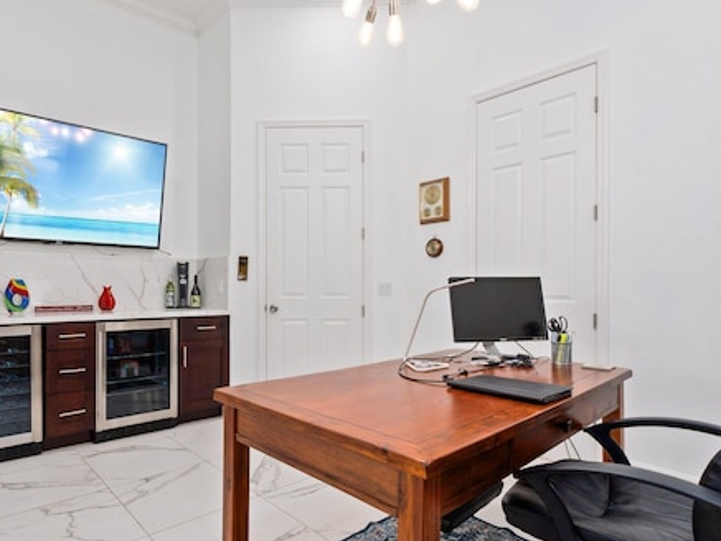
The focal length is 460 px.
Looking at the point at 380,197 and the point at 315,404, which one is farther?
the point at 380,197

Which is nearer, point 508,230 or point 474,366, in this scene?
point 474,366

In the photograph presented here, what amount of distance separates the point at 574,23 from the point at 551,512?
9.70 ft

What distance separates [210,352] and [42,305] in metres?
1.33

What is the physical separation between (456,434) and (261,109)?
345 centimetres

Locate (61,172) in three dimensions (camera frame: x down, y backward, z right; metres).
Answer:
(-0.77, -3.36, -2.35)

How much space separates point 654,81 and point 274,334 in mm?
3008

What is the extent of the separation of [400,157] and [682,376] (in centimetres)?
241

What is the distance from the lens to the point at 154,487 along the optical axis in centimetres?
247

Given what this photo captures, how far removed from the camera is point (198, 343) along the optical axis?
364 centimetres

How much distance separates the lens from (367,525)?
221cm

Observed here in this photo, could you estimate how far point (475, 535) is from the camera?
85.8 inches

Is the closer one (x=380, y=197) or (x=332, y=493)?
(x=332, y=493)

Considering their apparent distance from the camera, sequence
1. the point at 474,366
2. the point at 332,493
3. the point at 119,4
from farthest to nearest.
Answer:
the point at 119,4 → the point at 332,493 → the point at 474,366

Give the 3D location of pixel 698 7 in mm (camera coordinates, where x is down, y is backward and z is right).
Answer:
(-1354, -2683, 1709)

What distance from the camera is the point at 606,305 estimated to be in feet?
9.70

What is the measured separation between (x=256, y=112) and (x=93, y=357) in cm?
236

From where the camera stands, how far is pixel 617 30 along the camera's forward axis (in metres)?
2.95

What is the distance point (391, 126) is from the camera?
4.00 m

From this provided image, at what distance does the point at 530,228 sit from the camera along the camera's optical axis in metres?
3.30

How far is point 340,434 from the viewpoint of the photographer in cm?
115

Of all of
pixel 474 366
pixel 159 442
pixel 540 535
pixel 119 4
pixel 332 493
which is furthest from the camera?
pixel 119 4

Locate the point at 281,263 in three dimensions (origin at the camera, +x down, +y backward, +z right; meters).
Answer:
(-0.06, -3.91, -0.70)
